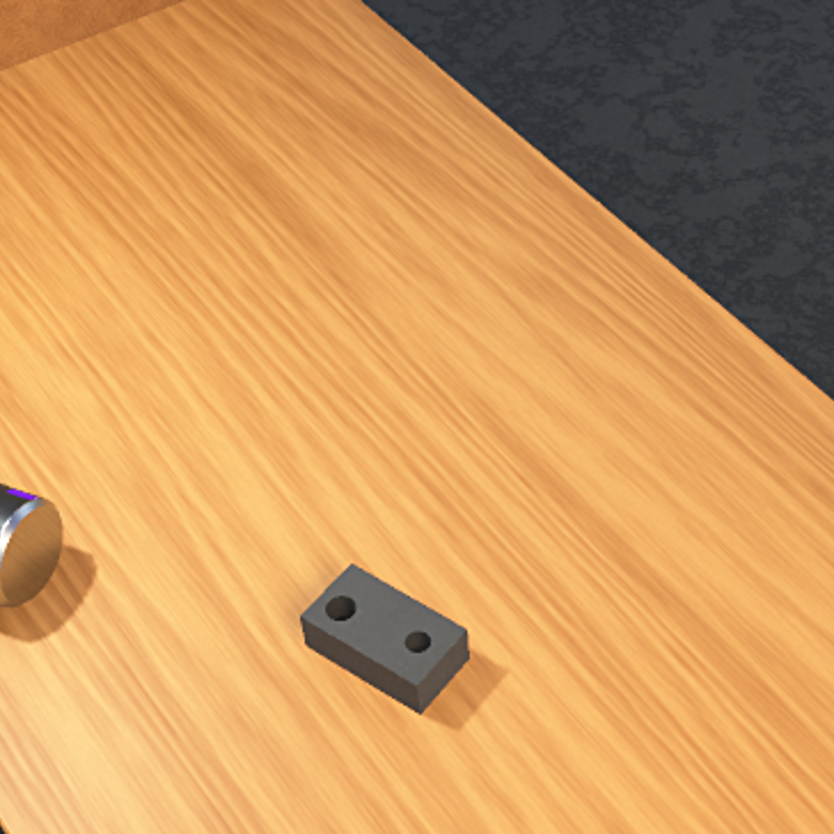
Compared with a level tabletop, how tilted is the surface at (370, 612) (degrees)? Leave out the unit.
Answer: 1
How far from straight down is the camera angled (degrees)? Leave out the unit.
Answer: 43
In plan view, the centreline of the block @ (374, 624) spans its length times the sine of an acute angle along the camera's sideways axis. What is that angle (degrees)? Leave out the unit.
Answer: 49
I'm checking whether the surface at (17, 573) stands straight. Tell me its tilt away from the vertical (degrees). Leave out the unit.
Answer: 0
